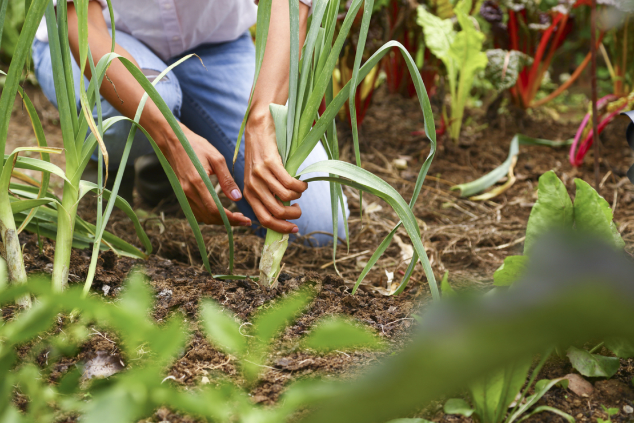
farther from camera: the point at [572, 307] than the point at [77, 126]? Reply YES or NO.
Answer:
NO
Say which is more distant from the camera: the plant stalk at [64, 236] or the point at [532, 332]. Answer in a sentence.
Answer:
Measured from the camera, the farther of the plant stalk at [64, 236] and the point at [532, 332] is the plant stalk at [64, 236].
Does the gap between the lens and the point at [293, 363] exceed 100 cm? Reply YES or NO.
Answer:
NO
